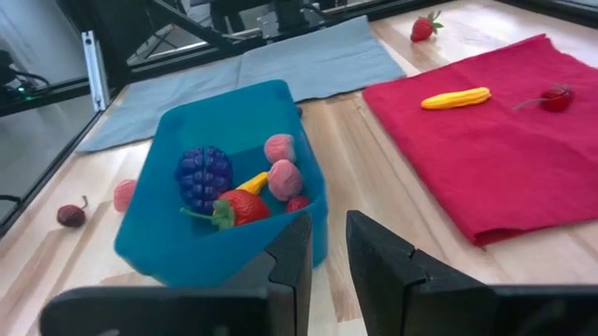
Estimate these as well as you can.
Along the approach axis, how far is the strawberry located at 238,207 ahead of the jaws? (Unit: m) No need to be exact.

about 0.10 metres

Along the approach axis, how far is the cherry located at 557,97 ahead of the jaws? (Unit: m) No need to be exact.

about 0.18 metres

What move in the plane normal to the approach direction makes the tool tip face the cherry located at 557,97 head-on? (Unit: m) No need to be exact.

right 0.22 metres and up 0.02 metres

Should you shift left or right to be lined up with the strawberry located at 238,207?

left

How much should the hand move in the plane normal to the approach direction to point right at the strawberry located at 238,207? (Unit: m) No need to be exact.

left 0.05 metres and down 0.05 metres

